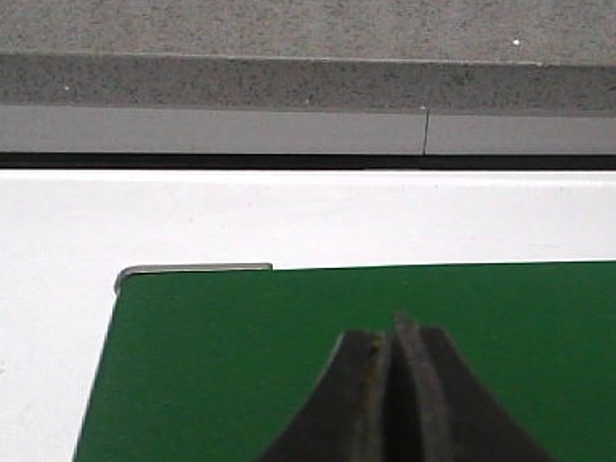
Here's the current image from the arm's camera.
Prompt: depth from camera for the spot at pixel (39, 406)
Options: 45 cm | 78 cm
Response: 45 cm

Prompt: Can you tell how far the spot at pixel (506, 68) is from the camera?
Options: 54 cm | 82 cm | 122 cm | 36 cm
Response: 54 cm

Prompt: Report the depth value at the spot at pixel (405, 247).
Options: 30 cm | 54 cm | 17 cm | 97 cm
Response: 54 cm

Prompt: Tell which is farther away: the spot at pixel (453, 21) or the spot at pixel (502, 275).
Options: the spot at pixel (502, 275) | the spot at pixel (453, 21)
Response: the spot at pixel (453, 21)

